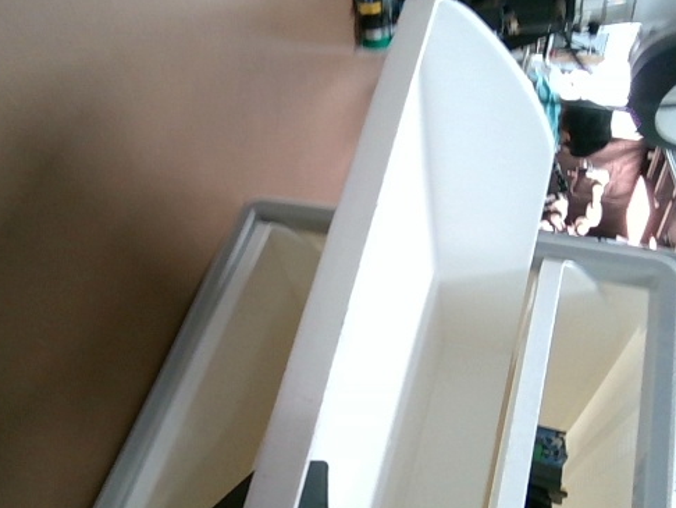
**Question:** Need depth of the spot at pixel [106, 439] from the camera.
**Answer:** 11.9 inches.

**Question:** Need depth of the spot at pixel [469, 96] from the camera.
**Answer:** 9.2 inches.

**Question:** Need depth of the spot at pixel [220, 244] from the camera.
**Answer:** 15.1 inches.

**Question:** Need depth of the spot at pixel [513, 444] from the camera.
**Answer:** 10.5 inches.

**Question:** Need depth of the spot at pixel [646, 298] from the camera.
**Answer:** 13.1 inches.

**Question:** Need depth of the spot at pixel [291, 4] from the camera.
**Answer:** 16.6 inches.

